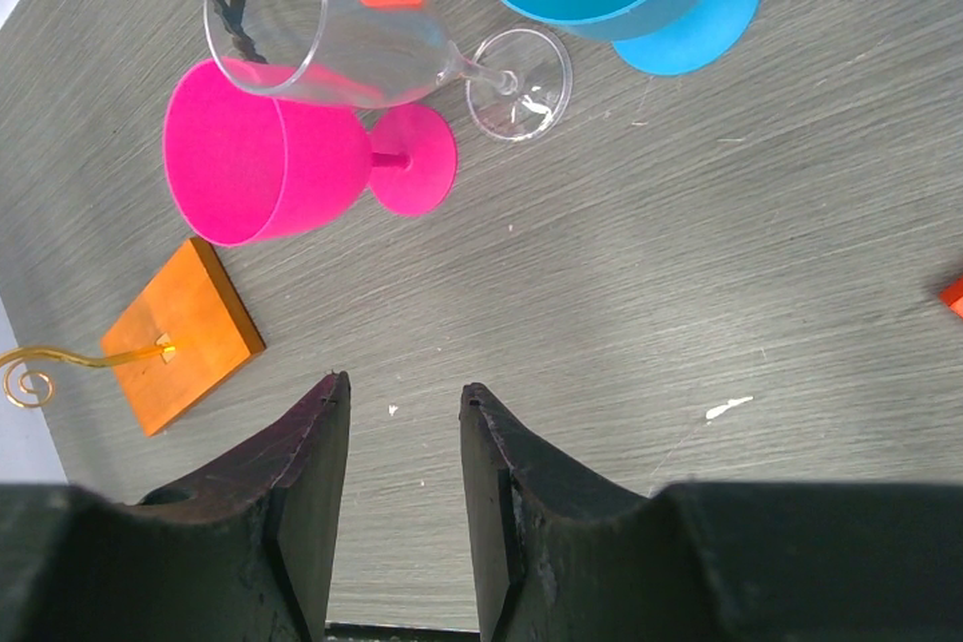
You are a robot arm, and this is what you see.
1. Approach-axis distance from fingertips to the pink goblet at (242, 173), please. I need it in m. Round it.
0.17 meters
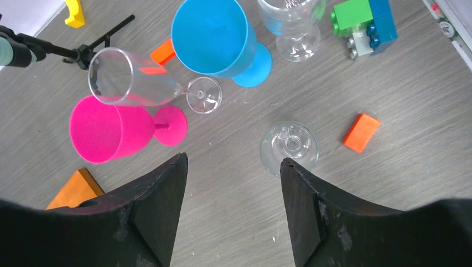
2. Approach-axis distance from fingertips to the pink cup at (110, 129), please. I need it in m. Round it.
0.14 meters
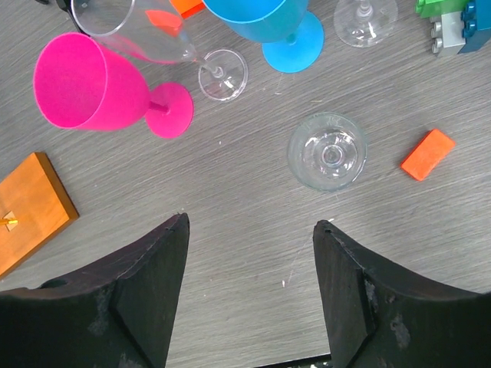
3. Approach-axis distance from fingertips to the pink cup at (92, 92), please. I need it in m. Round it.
0.21 meters
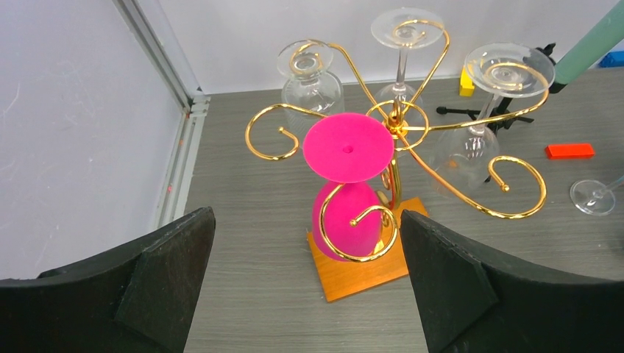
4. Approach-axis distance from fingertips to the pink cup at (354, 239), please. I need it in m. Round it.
0.08 meters
